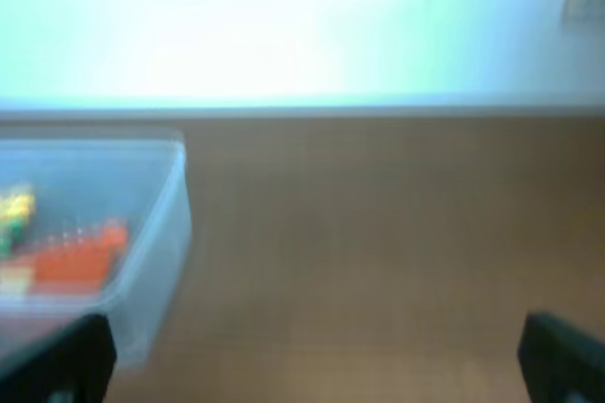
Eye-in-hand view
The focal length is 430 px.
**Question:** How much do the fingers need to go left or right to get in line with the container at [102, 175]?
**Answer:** 211 millimeters left.

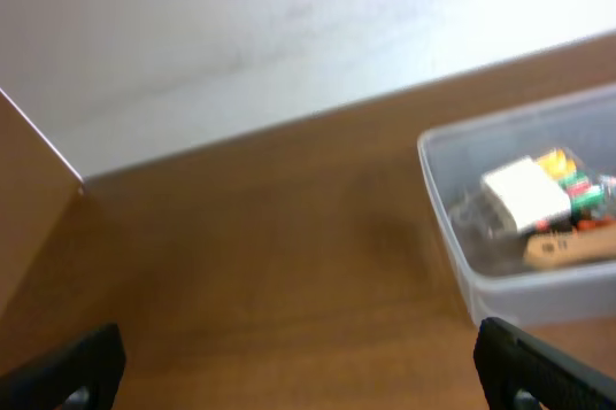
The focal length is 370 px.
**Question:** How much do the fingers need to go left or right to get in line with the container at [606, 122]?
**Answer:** 304 millimeters right.

